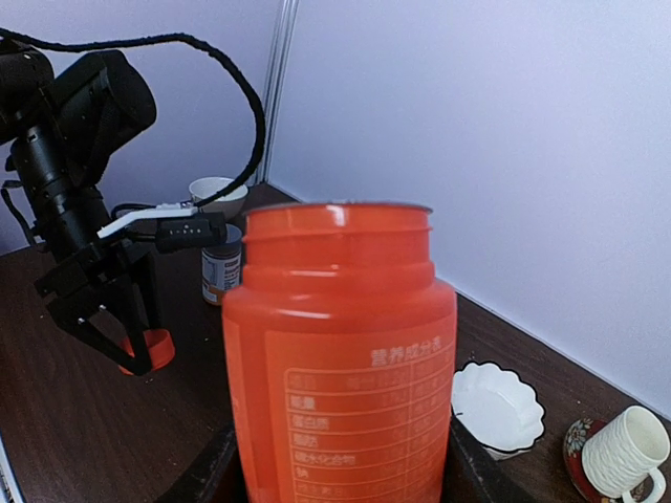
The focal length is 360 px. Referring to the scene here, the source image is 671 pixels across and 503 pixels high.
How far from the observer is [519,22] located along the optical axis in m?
0.464

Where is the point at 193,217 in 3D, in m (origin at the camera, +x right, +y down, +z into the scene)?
(-0.105, -0.022, 0.239)

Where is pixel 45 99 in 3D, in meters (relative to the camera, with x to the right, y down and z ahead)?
(-0.204, -0.104, 0.171)

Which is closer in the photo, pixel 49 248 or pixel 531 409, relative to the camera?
pixel 49 248

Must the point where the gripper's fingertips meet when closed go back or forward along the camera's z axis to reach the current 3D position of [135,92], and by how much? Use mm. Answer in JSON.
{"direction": "forward", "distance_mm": 113}

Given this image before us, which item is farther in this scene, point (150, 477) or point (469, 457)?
point (150, 477)

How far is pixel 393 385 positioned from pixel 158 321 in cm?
28.1

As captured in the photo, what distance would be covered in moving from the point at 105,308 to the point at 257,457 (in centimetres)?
19.6

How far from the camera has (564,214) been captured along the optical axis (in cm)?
51.2

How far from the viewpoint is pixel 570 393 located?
0.454 m

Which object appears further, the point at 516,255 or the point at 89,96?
the point at 516,255

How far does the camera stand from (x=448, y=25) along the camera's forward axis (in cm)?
54.2

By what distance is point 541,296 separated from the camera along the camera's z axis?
1.863 ft

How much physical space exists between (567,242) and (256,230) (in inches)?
23.75

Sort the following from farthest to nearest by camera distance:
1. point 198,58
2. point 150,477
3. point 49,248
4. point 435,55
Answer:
point 198,58 → point 435,55 → point 150,477 → point 49,248

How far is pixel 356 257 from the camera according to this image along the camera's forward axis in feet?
0.198

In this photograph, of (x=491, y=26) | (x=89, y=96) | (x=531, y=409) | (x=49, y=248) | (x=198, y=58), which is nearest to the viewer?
(x=89, y=96)

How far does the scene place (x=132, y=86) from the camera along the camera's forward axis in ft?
0.664

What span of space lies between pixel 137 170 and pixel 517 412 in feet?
2.641

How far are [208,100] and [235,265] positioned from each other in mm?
469

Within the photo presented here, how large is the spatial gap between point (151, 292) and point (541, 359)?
1.889ft

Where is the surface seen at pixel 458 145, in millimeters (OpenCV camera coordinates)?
(213, -187, 601)

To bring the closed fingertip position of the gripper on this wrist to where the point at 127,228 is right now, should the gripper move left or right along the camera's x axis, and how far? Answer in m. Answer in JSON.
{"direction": "left", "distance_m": 0.156}

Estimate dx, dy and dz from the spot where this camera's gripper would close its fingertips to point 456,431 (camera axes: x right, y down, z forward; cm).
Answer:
(2.8, -0.8, -1.3)

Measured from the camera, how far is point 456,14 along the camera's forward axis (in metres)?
0.524

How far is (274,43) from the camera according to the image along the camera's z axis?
2.512 feet

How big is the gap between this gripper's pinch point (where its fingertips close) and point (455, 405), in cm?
36.5
